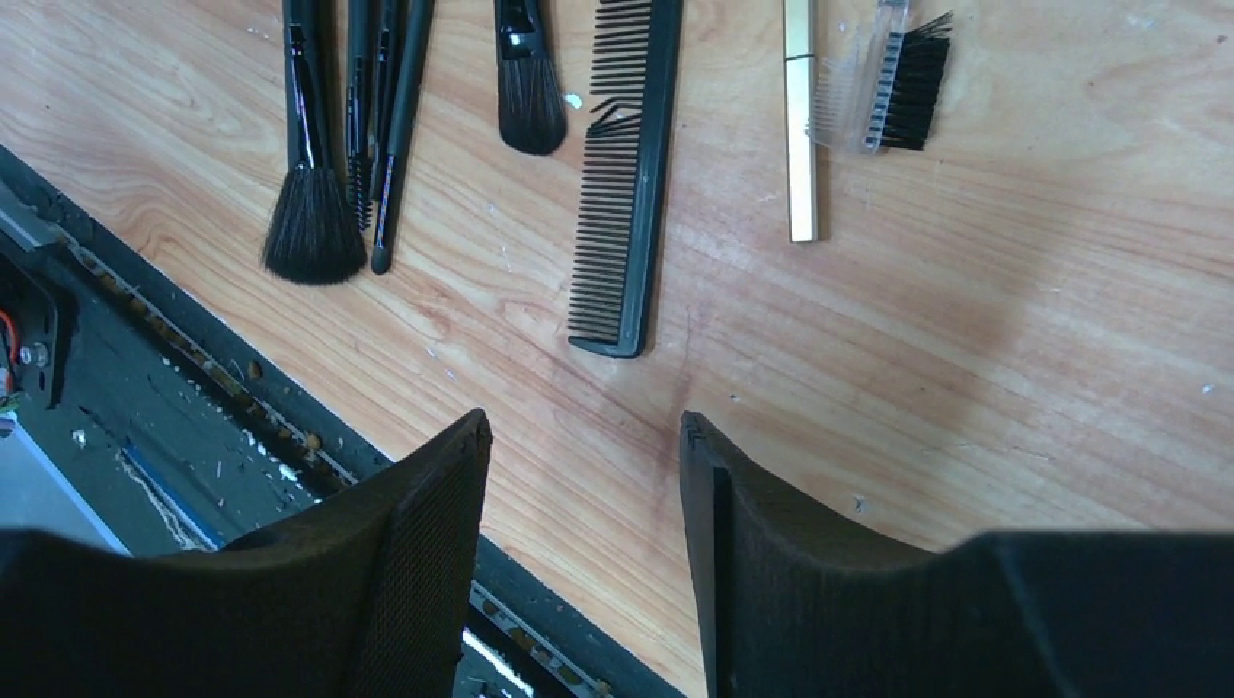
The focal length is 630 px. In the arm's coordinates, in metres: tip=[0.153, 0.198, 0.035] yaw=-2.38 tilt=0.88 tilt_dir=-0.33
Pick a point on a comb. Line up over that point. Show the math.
Comb: pixel (597, 298)
Going straight down, the gripper lands at: (633, 408)
Error right in the image: about -0.011 m
Error up in the image: about 0.029 m
Image right, in the arm's axes = (cos(yaw), sin(yaw)) = (cos(-2.38), sin(-2.38)) = (-0.724, -0.690)
Image up, in the arm's axes = (-sin(yaw), cos(yaw)) = (0.690, -0.724)
Move = error right * image right + error up * image up = -0.011 * (-0.724, -0.690) + 0.029 * (0.690, -0.724) = (0.028, -0.013) m
Target = tip + move = (0.153, 0.198) + (0.028, -0.013) = (0.181, 0.185) m
Distance to move = sqrt(0.028^2 + (-0.013)^2) = 0.031 m
Lined up already (within 0.02 m)? 0.031 >= 0.02, so no
